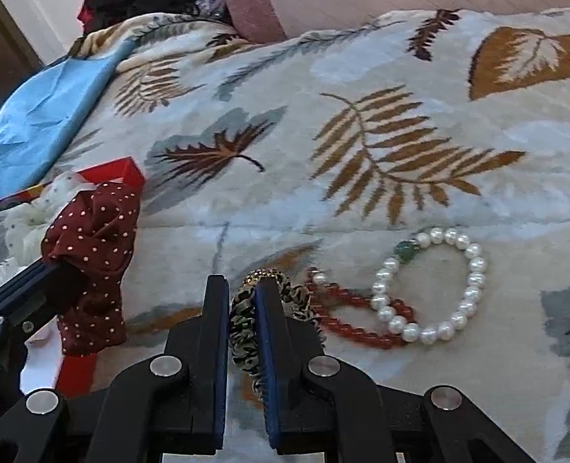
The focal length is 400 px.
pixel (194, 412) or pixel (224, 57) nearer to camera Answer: Of pixel (224, 57) and pixel (194, 412), the one nearer the lens is pixel (194, 412).
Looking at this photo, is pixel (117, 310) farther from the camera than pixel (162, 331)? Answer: no
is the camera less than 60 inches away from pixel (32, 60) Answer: yes
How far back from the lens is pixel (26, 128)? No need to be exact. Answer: Judging by eye, pixel (26, 128) is 22 inches from the camera.
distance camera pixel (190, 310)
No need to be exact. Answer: In this image, the depth of pixel (190, 310) is roughly 10 inches.
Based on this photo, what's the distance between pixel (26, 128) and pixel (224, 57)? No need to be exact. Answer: Measured point to point, pixel (26, 128) and pixel (224, 57) are 15 inches apart.
